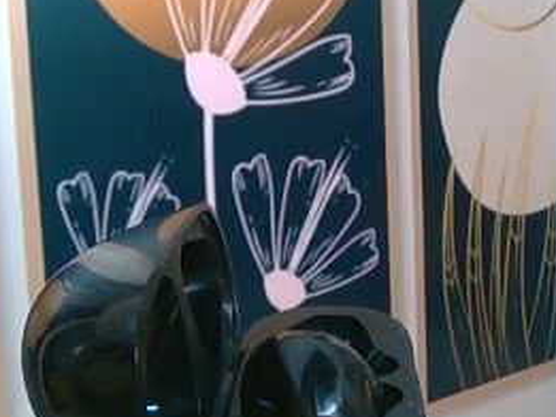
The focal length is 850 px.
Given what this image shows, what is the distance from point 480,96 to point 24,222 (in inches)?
17.73

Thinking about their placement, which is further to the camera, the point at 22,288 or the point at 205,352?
the point at 22,288

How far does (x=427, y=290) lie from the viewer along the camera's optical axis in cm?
76.7

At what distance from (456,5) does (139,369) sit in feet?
2.45

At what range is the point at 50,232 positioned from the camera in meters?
0.55

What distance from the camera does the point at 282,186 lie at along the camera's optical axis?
663 millimetres

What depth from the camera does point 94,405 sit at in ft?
0.24

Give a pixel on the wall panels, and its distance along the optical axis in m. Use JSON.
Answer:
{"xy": [190, 3], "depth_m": 0.604}

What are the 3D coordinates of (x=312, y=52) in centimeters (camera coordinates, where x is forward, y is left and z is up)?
(67.2, -2.8, 12.5)

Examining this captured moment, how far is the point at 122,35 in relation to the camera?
57.4 centimetres

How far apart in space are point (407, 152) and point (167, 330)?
26.68 inches

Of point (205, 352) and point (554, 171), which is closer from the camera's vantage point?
point (205, 352)

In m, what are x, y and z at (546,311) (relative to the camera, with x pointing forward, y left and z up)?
(0.880, -0.284, -0.109)

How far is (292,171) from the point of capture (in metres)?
0.67

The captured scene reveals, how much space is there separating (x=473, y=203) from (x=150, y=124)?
1.146 feet

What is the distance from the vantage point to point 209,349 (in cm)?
9.2

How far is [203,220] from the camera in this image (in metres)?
0.10

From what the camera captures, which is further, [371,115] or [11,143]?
[371,115]
